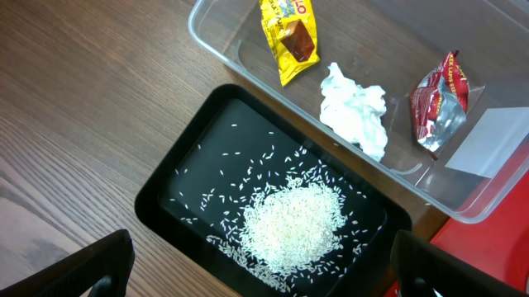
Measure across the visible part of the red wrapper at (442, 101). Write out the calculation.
True span ≈ 6.1 cm
Opposite edges: (419, 83), (464, 119)
Apparent span = sqrt((464 - 419)^2 + (119 - 83)^2) = 58 px
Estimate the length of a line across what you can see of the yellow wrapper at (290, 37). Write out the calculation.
True span ≈ 5.3 cm
Opposite edges: (268, 43), (316, 32)
Apparent span = sqrt((316 - 268)^2 + (43 - 32)^2) = 49 px
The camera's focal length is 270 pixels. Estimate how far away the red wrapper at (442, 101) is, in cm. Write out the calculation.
Depth = focal length * true span / apparent span = 270 * 6.1 / 58 = 28.4 cm
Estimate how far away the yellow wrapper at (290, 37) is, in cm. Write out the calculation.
Depth = focal length * true span / apparent span = 270 * 5.3 / 49 = 29.2 cm
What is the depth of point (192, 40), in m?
0.330
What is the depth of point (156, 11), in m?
0.330
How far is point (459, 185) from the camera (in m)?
0.277
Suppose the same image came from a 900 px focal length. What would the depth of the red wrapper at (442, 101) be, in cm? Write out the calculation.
Depth = focal length * true span / apparent span = 900 * 6.1 / 58 = 94.7 cm
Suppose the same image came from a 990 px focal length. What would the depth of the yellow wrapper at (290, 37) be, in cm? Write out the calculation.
Depth = focal length * true span / apparent span = 990 * 5.3 / 49 = 107.1 cm
